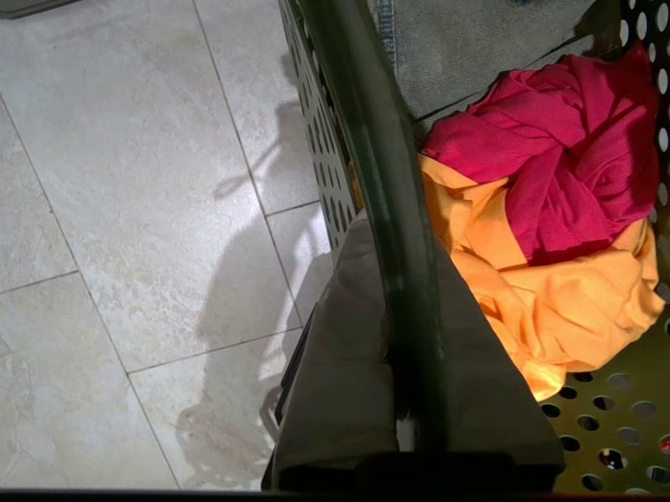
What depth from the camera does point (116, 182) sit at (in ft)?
2.69

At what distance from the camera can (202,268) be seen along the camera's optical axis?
0.85 metres

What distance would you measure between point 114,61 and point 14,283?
0.46 metres

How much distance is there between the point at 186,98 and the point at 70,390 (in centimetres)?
61.4

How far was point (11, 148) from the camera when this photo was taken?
81.4cm

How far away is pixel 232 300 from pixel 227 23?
483 millimetres

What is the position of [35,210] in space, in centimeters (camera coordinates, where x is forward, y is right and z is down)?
(83.5, -54.7, -7.4)

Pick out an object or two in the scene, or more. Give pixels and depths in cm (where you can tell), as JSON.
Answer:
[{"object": "pale tiled floor", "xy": [99, 208], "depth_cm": 83.1}, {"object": "pink-red garment", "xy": [559, 167]}]

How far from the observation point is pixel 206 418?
89.4 cm

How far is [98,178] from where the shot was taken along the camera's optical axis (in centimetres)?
82.0

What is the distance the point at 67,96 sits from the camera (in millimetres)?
795

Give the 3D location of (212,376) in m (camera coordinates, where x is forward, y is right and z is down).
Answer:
(0.876, -0.239, 0.242)

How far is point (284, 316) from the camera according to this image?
0.85 metres

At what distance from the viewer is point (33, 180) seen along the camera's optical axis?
2.705ft

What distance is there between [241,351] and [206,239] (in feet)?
0.73
